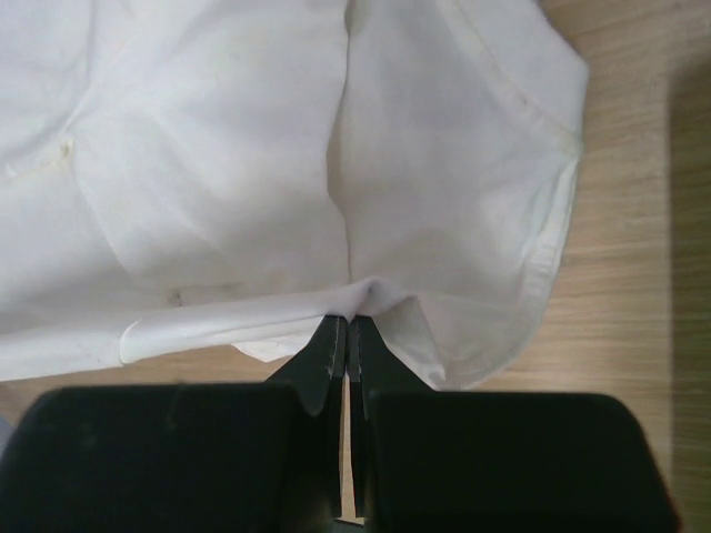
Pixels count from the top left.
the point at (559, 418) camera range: 3.3 cm.
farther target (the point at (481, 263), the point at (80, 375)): The point at (80, 375).
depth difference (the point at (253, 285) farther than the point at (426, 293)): 4.3 cm.
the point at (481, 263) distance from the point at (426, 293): 3.2 cm.
